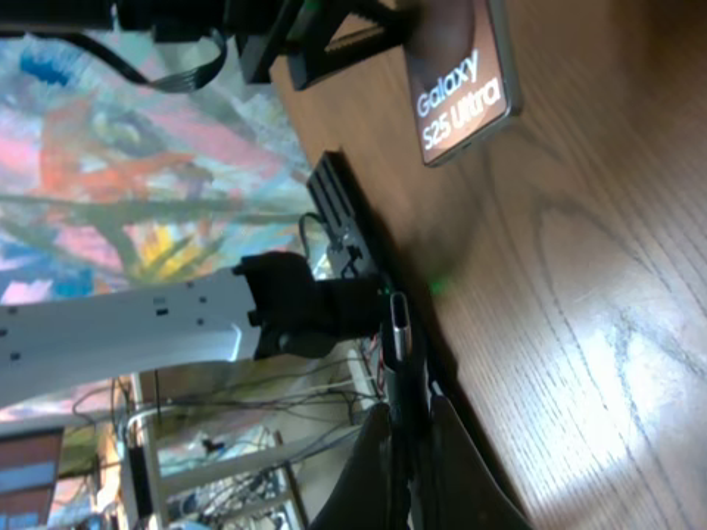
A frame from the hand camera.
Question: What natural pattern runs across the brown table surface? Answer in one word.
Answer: Woodgrain

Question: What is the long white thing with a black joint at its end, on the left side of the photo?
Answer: It is a robot arm.

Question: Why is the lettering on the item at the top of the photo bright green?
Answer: It isn't green; the lettering is white.

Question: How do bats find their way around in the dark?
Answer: Many bats make high-pitched sounds and listen for the echoes.

Question: What is the range offset of point <528, 321> behind point <439, 50>?
Answer: 13.7 cm, approximately.

Question: I want to know how far point <494, 109> is from the camera.
Answer: 20.8 cm from the camera.

Question: What is the depth value of the phone seen at <463, 80>?
Answer: 22.4 cm, roughly.

